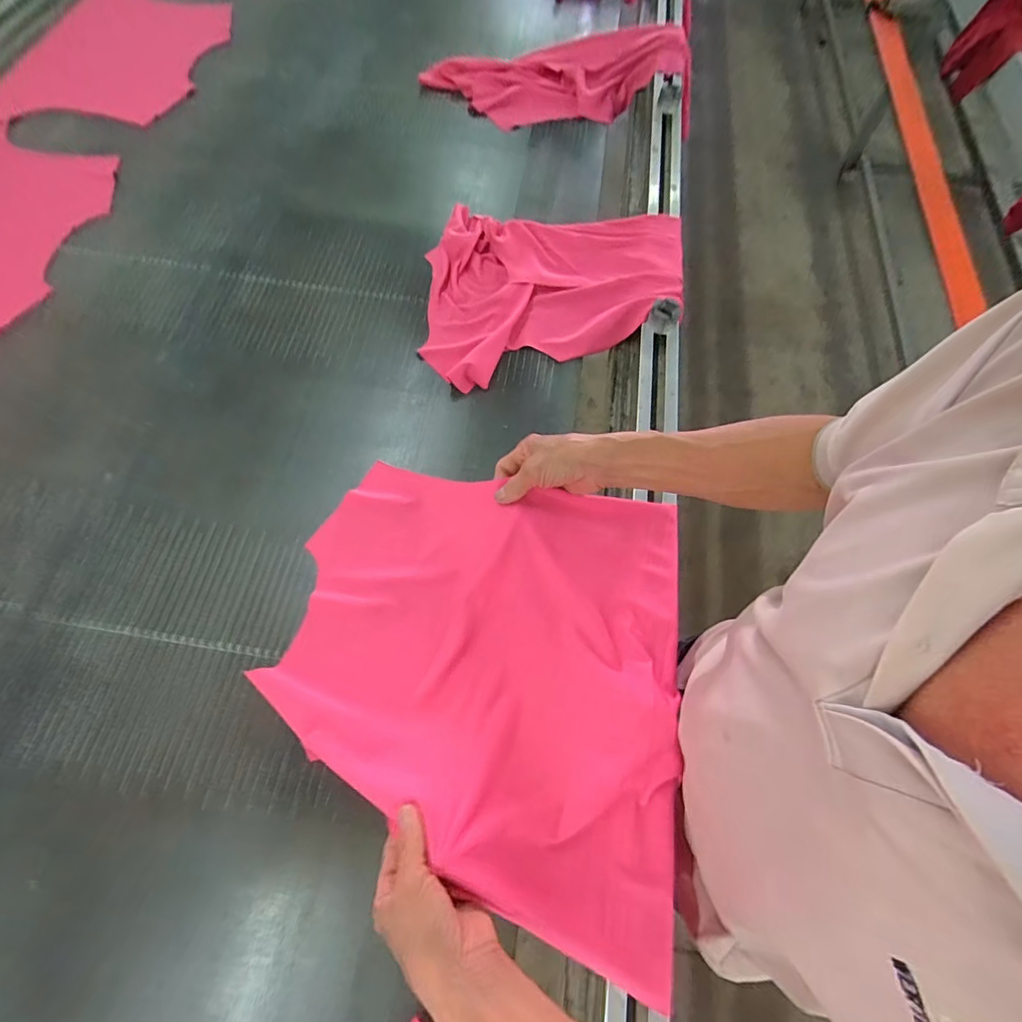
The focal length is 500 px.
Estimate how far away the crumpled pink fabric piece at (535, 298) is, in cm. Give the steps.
Opposite edges: (428, 295), (682, 295)
Real size ≈ 36.2 cm
Size in pixels = 682 − 428 = 254 px
Depth = focal length × real size ÷ size in pixels = 500 × 36.2 ÷ 254 = 71.3 cm
